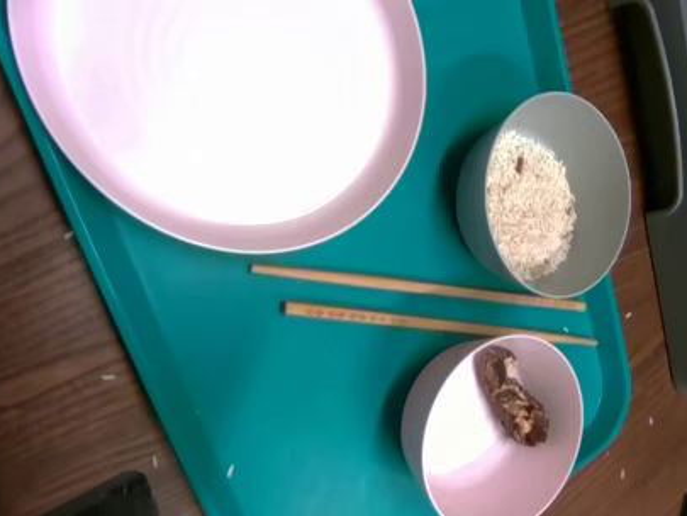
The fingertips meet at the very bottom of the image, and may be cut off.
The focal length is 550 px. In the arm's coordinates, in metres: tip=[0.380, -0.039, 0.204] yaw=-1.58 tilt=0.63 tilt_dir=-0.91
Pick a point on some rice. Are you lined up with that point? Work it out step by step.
Rice: at (530, 197)
Going straight down, the gripper lands at: (211, 341)
Offset right in the picture: about 0.194 m
Offset up in the picture: about 0.084 m
Picture right, in the arm's axes = (cos(yaw), sin(yaw)) = (cos(-1.58), sin(-1.58)) = (-0.009, -1.000)
Picture up, in the arm's axes = (-sin(yaw), cos(yaw)) = (1.000, -0.009)
Move = offset right * picture right + offset up * picture up = 0.194 * (-0.009, -1.000) + 0.084 * (1.000, -0.009) = (0.082, -0.195) m
Target = tip + move = (0.380, -0.039) + (0.082, -0.195) = (0.462, -0.234) m
Distance to move = sqrt(0.082^2 + (-0.195)^2) = 0.212 m
Lined up (within 0.02 m)? 0.212 >= 0.02, so no
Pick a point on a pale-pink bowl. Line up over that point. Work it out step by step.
Pale-pink bowl: at (492, 481)
Going straight down, the gripper lands at: (211, 341)
Offset right in the picture: about 0.170 m
Offset up in the picture: about -0.100 m
Picture right, in the arm's axes = (cos(yaw), sin(yaw)) = (cos(-1.58), sin(-1.58)) = (-0.009, -1.000)
Picture up, in the arm's axes = (-sin(yaw), cos(yaw)) = (1.000, -0.009)
Move = offset right * picture right + offset up * picture up = 0.170 * (-0.009, -1.000) + (-0.100) * (1.000, -0.009) = (-0.102, -0.169) m
Target = tip + move = (0.380, -0.039) + (-0.102, -0.169) = (0.278, -0.208) m
Distance to move = sqrt((-0.102)^2 + (-0.169)^2) = 0.197 m
Already lined up (within 0.02 m)? 0.197 >= 0.02, so no
